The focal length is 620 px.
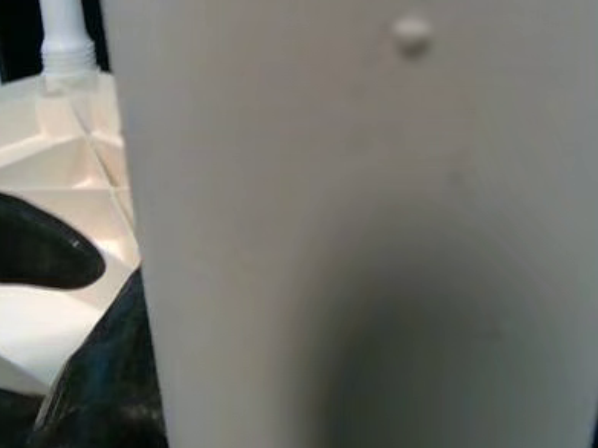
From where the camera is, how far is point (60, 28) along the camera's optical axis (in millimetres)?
505

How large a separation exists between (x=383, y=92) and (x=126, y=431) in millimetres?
39

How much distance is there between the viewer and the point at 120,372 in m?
0.062

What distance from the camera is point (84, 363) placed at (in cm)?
6.4

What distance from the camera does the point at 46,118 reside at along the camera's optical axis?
49.5cm

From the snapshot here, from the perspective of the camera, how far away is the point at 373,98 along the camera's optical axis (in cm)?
4.5

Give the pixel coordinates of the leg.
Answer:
(403, 191)

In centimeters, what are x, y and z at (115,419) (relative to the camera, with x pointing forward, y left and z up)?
(5.9, 1.7, -1.8)

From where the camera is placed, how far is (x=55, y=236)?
0.540ft

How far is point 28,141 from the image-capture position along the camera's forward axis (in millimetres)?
481

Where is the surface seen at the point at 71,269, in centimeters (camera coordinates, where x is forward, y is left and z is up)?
(16.7, 6.2, -1.2)

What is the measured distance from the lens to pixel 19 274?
6.58 inches
